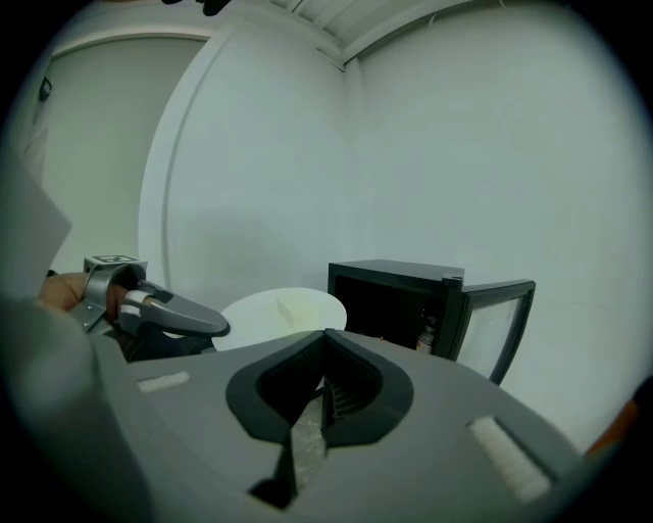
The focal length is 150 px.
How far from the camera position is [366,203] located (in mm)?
867

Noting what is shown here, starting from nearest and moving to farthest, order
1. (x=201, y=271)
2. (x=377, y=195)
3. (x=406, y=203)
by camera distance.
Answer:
(x=201, y=271)
(x=406, y=203)
(x=377, y=195)

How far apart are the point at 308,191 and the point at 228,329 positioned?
29.50 inches

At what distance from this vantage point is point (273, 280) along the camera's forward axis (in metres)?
0.684

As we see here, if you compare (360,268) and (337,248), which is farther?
(337,248)

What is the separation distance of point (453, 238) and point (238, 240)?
901mm

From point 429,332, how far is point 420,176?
68.5cm

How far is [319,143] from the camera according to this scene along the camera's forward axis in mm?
761

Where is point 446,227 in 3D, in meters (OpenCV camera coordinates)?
(0.516, -0.139, 0.568)

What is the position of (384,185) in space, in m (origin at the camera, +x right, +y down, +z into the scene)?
(0.311, -0.407, 0.777)

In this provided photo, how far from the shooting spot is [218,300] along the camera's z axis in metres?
0.542

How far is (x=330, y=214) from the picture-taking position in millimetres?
850

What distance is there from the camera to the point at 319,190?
793 mm

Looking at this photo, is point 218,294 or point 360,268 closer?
point 360,268

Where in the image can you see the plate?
(282, 311)

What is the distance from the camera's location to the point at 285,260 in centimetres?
71.0

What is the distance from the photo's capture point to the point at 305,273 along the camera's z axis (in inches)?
30.88

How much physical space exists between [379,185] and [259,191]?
2.061ft
